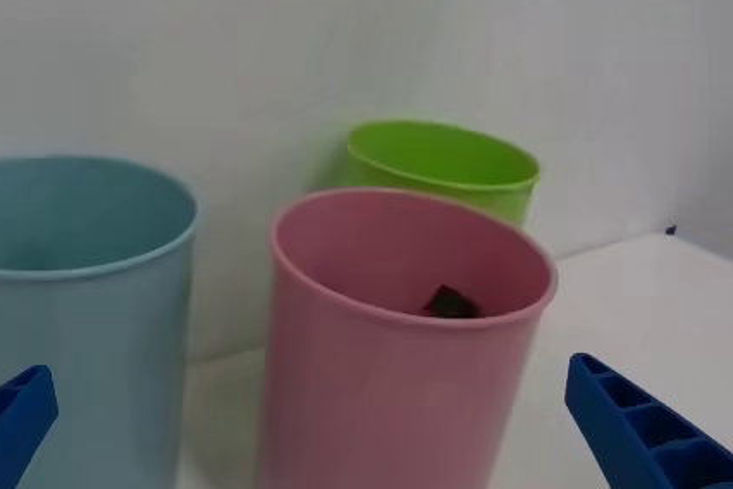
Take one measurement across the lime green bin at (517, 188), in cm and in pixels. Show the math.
True size: about 16.3 cm
Opposite edges: (349, 143), (534, 187)
Size in pixels = sqrt((534 - 349)^2 + (187 - 143)^2) = 190 px
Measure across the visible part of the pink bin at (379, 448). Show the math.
True size: about 13.9 cm
Opposite edges: (267, 367), (497, 444)
Size in pixels = sqrt((497 - 267)^2 + (444 - 367)^2) = 243 px
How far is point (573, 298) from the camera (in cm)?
81.6
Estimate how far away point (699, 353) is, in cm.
73.3
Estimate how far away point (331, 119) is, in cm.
60.5
